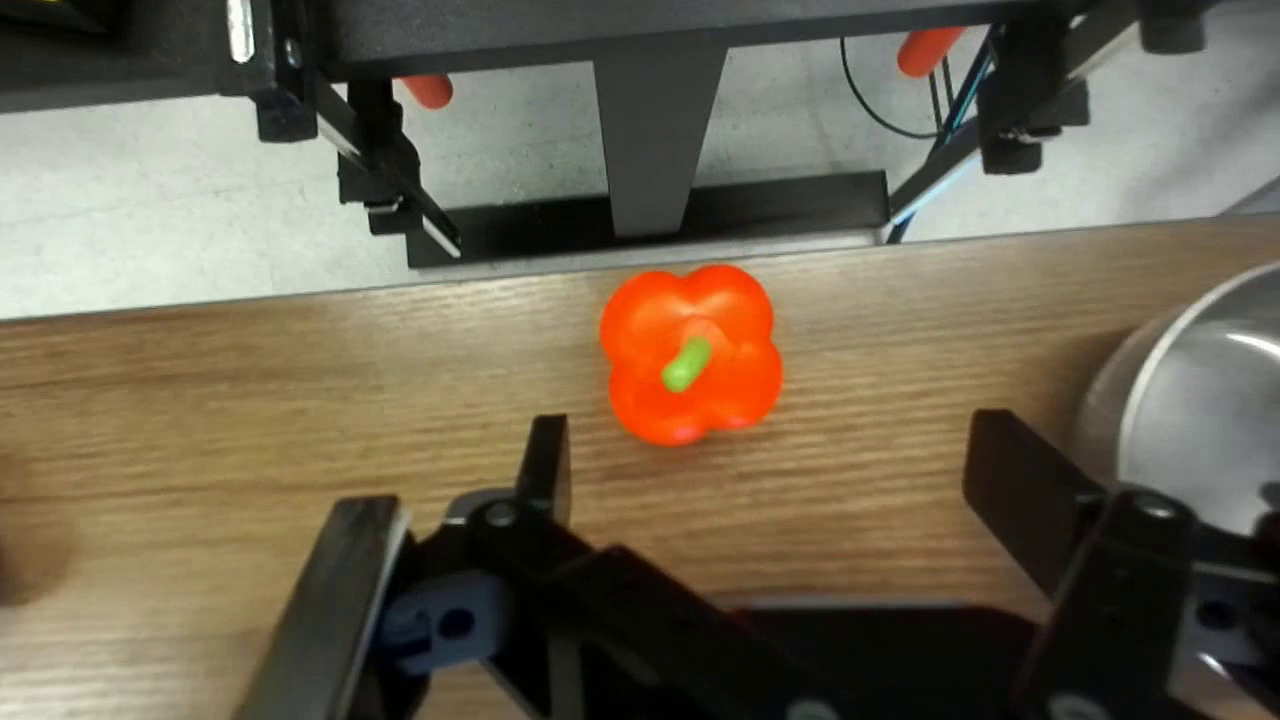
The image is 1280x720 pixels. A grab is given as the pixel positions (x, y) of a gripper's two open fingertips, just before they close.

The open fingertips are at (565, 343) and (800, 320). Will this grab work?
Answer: Yes

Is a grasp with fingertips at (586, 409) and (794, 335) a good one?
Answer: Yes

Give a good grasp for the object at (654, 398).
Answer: [[575, 376], [797, 336]]

